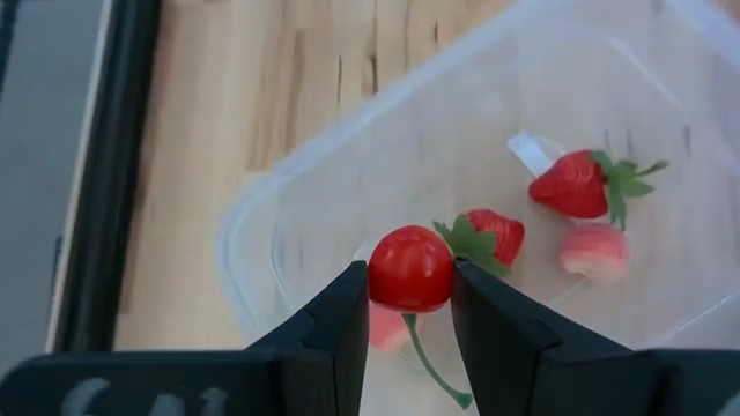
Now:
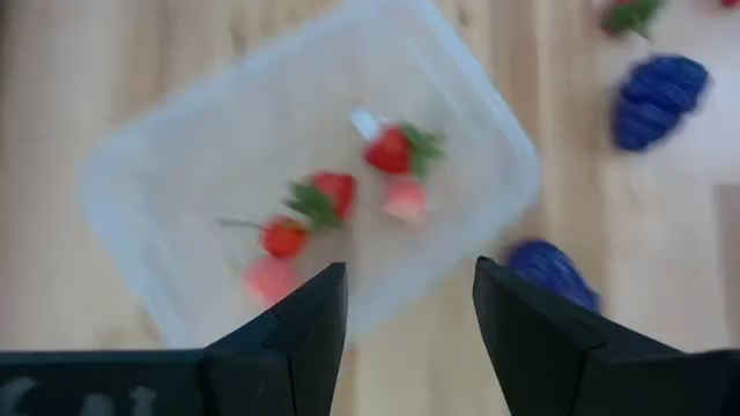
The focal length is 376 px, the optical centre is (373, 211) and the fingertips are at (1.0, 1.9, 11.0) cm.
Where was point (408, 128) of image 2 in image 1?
[597, 152]
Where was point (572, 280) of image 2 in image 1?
out of view
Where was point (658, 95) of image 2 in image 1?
out of view
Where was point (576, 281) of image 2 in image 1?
out of view
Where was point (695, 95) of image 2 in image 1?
out of view
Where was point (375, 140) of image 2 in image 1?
[548, 169]
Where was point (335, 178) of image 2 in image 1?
[495, 217]
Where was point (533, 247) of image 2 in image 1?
out of view
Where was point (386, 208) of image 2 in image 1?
[564, 263]
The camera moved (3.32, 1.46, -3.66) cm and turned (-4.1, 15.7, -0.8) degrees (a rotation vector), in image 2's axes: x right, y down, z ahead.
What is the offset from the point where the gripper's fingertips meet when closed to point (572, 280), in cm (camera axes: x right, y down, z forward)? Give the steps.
Match in image 1: out of view, so can't triangulate
Depth ≈ 22.4 cm
Right of the camera = (x - centre x) * depth / focal length = (572 - 373) * 22.4 / 376 = 11.9 cm
Down from the camera = (y - centre y) * depth / focal length = (280 - 211) * 22.4 / 376 = 4.1 cm
Offset = (right, down, depth) - fingertips = (11.9, 4.1, 22.4) - (1.0, 1.9, 11.0) = (10.9, 2.2, 11.4) cm
Would the fingertips close on that exact spot? no
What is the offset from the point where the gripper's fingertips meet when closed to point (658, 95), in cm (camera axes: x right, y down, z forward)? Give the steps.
Match in image 1: out of view, so can't triangulate
Depth ≈ 23.8 cm
Right of the camera ≈ 18.3 cm
Down from the camera ≈ -7.5 cm
Offset = (right, down, depth) - fingertips = (18.3, -7.5, 23.8) - (1.0, 1.9, 11.0) = (17.3, -9.4, 12.8) cm
Would the fingertips close on that exact spot? no
